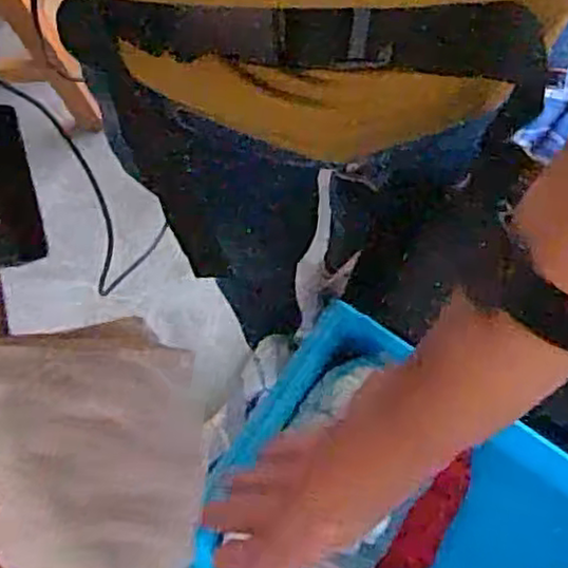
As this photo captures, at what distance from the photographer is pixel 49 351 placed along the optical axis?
1.001ft

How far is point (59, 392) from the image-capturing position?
0.302 meters

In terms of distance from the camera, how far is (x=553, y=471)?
511 millimetres

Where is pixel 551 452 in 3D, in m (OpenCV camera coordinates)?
(0.183, 0.112, 0.512)

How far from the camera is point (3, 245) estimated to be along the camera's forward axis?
295 millimetres

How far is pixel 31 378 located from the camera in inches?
11.76

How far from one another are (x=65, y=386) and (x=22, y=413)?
1.9 cm

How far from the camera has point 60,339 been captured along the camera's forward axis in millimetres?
311

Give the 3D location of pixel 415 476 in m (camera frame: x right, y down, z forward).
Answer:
(0.058, 0.083, 0.333)

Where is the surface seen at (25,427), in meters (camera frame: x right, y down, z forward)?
(-0.100, 0.054, 0.293)

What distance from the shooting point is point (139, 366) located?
32.5cm

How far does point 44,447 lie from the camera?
29.3cm

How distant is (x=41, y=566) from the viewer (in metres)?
0.278

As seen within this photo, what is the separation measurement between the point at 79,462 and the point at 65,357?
0.042 m
